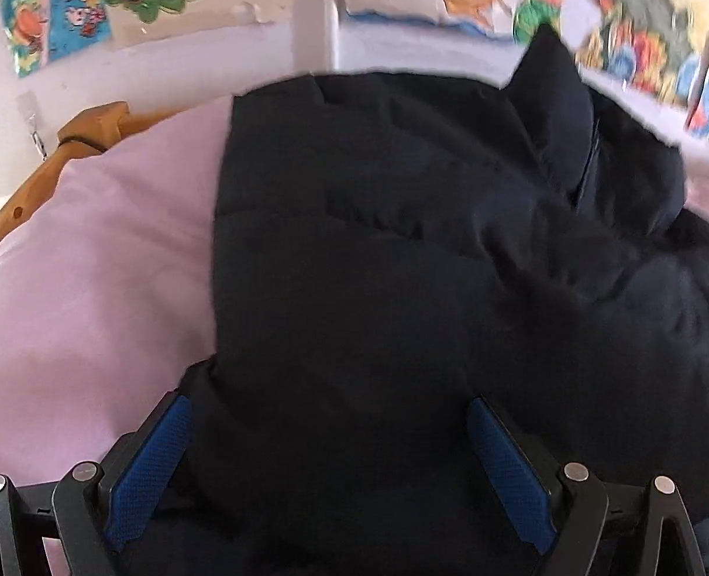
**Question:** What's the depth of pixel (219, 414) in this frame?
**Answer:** approximately 11.5 centimeters

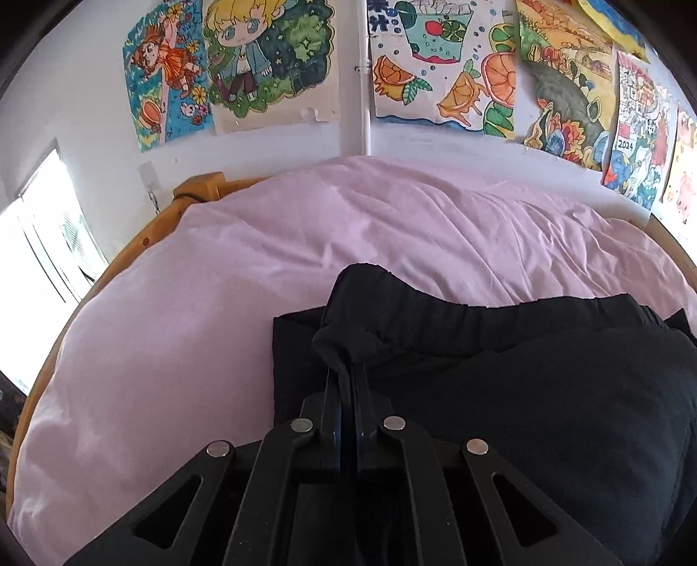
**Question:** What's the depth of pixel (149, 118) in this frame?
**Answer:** approximately 38.5 centimeters

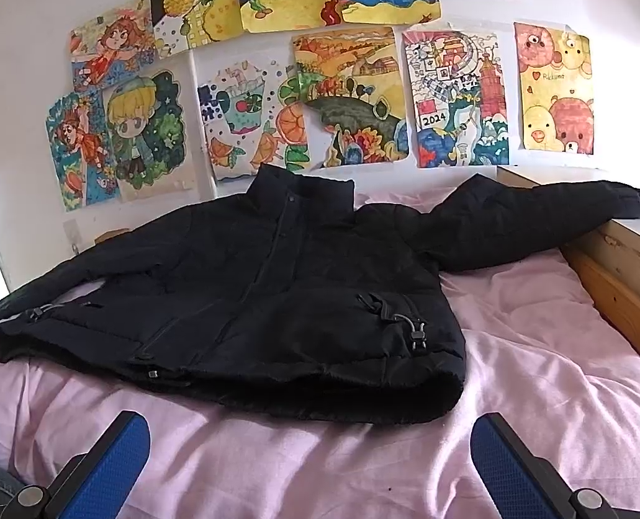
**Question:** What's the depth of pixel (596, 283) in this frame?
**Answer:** approximately 47.2 centimeters

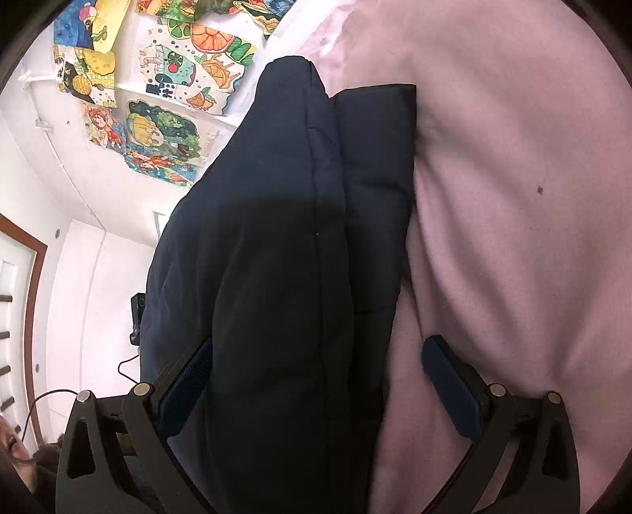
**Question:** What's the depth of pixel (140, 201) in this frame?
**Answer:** approximately 116.6 centimeters

